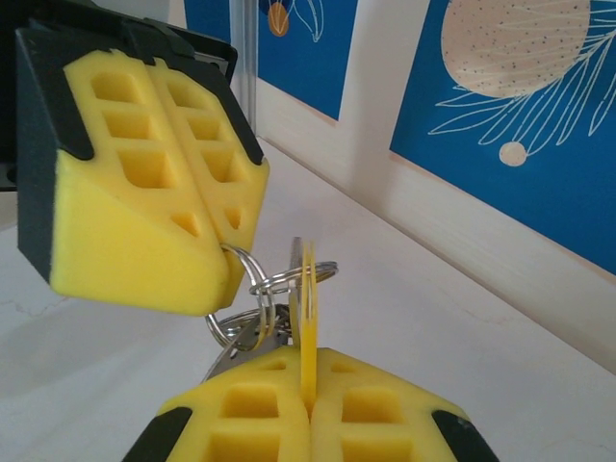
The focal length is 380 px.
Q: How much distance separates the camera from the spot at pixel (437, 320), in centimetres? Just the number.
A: 56.6
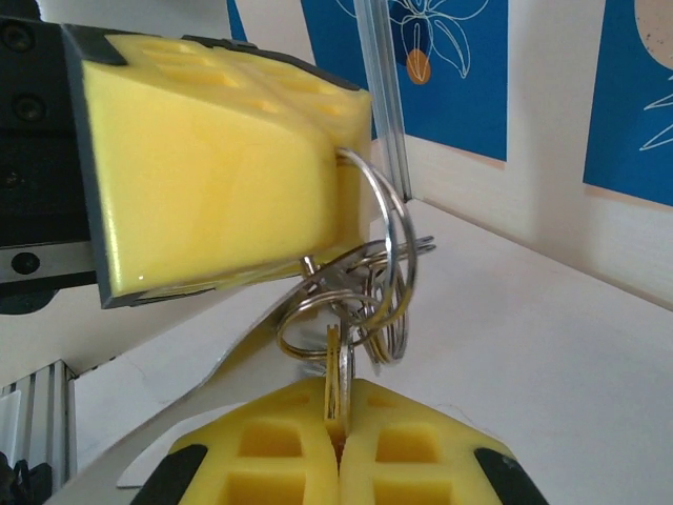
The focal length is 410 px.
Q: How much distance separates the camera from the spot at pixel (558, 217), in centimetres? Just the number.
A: 60.6
